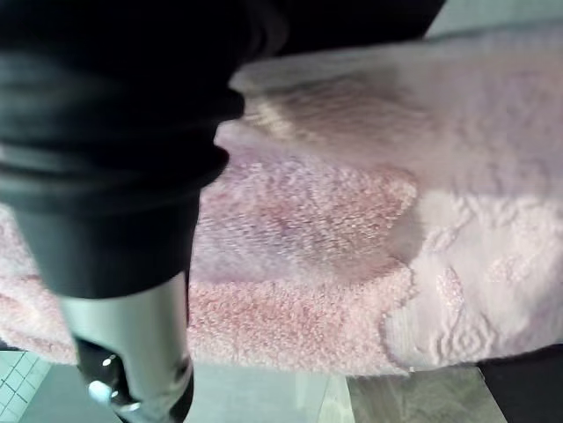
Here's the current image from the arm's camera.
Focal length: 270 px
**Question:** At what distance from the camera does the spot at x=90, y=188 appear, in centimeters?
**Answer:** 4.5 centimeters

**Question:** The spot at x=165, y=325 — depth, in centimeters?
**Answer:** 6.3 centimeters

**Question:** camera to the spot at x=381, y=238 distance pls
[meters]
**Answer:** 0.104 meters

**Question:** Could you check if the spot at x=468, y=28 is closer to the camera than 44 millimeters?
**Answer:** No

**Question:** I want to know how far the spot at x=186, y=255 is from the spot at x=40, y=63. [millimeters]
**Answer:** 44 millimeters

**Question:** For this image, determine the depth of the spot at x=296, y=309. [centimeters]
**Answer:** 12.5 centimeters

